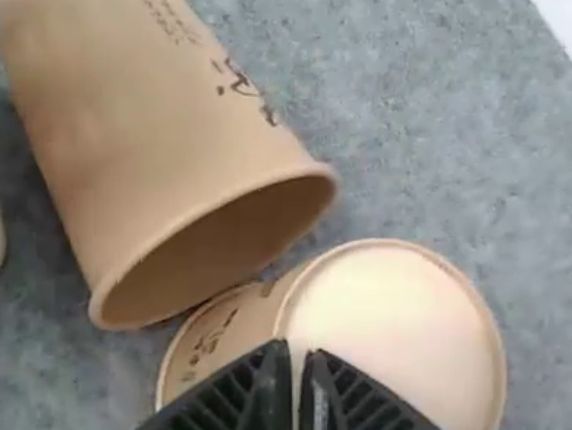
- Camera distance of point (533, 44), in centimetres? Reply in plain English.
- 35.2 cm or so.
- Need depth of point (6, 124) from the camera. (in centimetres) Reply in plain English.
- Around 24.5 cm.
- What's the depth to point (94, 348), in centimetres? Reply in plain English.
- 22.7 cm.
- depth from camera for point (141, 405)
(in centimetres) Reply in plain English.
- It's about 22.4 cm away.
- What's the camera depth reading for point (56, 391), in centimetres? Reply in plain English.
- Around 22.0 cm.
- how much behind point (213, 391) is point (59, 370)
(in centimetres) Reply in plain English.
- Close to 10.6 cm.
